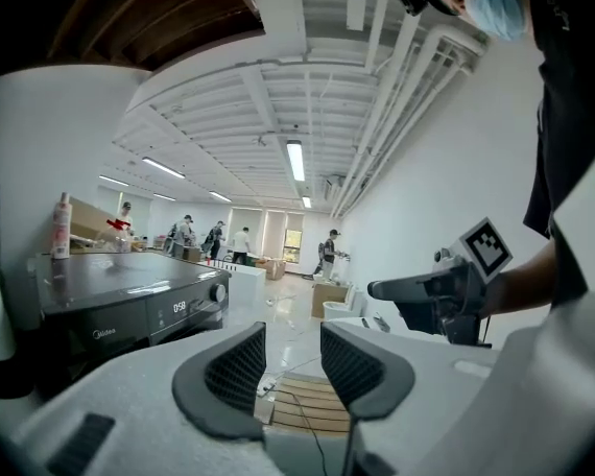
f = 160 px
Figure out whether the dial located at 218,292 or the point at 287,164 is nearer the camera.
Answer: the dial located at 218,292
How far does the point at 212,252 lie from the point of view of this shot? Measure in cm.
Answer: 458.0 cm
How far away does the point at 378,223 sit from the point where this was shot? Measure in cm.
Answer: 230.2 cm
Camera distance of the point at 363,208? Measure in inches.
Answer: 125.1 in
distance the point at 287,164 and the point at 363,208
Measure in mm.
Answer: 1782 mm
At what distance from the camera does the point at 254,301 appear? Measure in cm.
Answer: 287.8 cm
